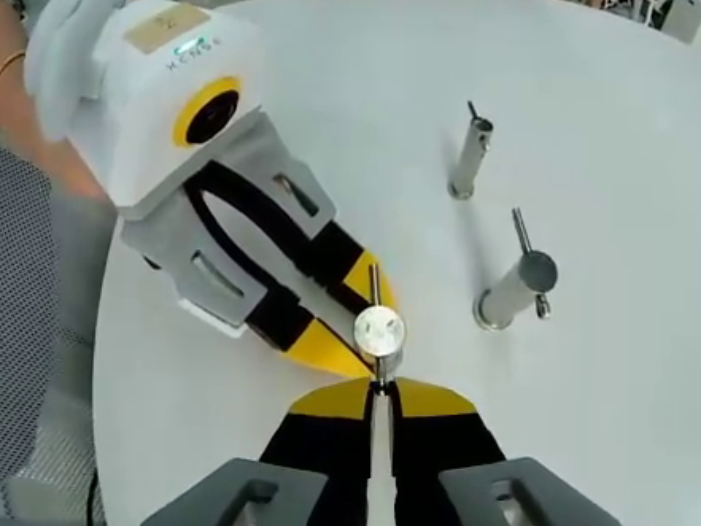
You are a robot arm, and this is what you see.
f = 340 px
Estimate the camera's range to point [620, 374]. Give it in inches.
Around 6.2 inches.

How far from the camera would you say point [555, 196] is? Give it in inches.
Around 8.3 inches.

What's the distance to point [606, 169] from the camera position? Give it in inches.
Around 8.6 inches.

